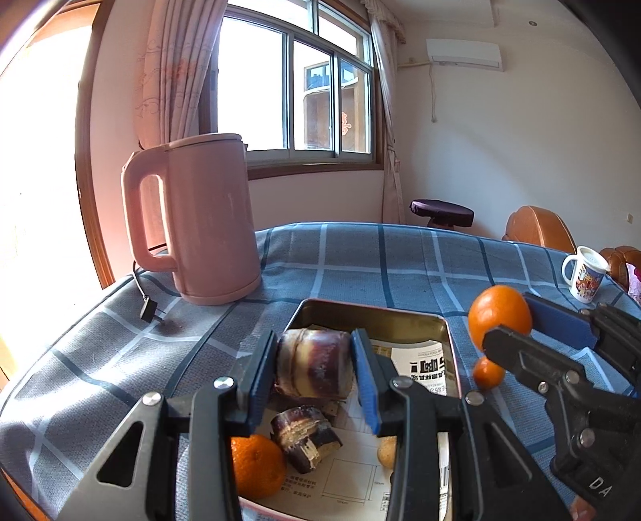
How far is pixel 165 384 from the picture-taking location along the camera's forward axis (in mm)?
179

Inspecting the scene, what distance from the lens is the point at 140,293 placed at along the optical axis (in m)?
0.303

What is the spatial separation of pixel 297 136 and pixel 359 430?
1.630 metres

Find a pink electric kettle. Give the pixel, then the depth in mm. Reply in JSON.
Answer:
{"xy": [196, 221], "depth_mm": 282}

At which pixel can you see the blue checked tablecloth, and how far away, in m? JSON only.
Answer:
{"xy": [381, 257], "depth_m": 0.408}

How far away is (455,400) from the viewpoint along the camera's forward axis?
0.068m

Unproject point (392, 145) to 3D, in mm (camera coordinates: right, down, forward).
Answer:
(790, -1278, 2107)

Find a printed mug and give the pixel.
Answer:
(585,273)

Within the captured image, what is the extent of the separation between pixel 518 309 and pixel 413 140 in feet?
8.818

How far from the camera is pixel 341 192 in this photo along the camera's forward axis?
1776 millimetres

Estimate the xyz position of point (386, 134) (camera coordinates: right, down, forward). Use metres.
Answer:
(0.710, -1.362, 2.043)

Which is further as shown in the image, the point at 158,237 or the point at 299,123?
the point at 299,123

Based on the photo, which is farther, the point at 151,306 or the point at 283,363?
the point at 151,306

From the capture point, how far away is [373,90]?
1.802 metres

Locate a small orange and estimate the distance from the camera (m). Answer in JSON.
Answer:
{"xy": [488, 373], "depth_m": 0.168}

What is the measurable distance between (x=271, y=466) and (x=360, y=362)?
3.41 inches

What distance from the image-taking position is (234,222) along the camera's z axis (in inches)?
12.42

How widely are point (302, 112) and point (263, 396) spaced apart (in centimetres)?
172.5

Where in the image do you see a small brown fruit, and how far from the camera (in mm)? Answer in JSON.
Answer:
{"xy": [387, 452], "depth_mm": 125}

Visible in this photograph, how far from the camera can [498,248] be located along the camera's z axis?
38.5cm

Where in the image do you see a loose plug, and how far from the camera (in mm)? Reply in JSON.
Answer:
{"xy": [150, 311], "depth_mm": 261}

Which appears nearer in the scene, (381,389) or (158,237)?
(381,389)

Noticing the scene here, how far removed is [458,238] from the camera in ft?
1.332
